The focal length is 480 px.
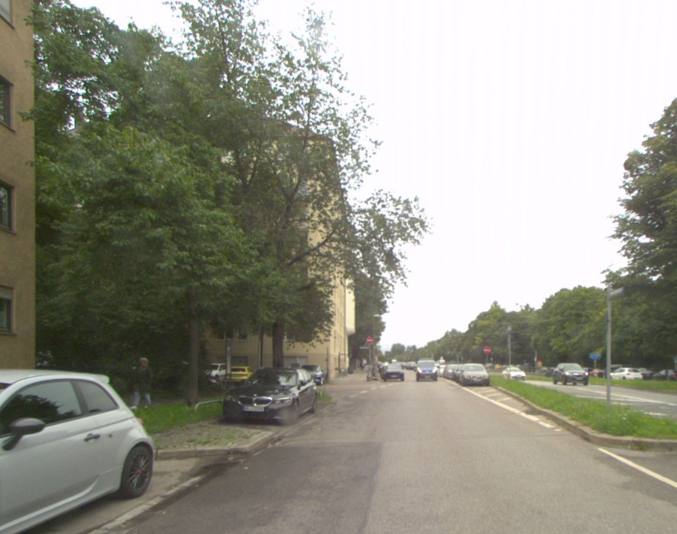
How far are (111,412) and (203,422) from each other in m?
6.81

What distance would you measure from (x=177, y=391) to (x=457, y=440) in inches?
688

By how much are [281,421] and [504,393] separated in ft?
43.8

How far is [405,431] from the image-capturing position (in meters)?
10.5

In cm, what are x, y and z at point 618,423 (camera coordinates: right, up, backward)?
(495, -267, -747)

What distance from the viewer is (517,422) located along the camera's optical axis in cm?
1107

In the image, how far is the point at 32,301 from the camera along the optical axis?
49.9ft

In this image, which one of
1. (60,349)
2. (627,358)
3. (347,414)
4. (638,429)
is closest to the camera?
(638,429)

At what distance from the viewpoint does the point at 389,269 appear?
22.7 m

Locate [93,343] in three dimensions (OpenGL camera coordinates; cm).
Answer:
(-1002, -339, -2145)

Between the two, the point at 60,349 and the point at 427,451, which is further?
the point at 60,349

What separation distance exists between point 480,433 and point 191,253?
7255mm

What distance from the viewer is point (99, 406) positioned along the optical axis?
5408 millimetres

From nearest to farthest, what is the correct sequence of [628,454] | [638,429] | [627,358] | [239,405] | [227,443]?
[628,454] < [638,429] < [227,443] < [239,405] < [627,358]

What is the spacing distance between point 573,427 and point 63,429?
8722mm

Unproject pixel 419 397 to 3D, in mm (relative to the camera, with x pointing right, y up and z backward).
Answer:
(3725, -5746, -20371)

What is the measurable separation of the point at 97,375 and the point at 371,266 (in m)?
15.3

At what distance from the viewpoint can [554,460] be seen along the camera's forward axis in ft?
22.0

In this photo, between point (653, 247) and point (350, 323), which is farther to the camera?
point (350, 323)

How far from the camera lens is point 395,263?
2306 centimetres

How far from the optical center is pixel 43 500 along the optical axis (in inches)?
165

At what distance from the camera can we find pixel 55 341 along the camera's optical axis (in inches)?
872
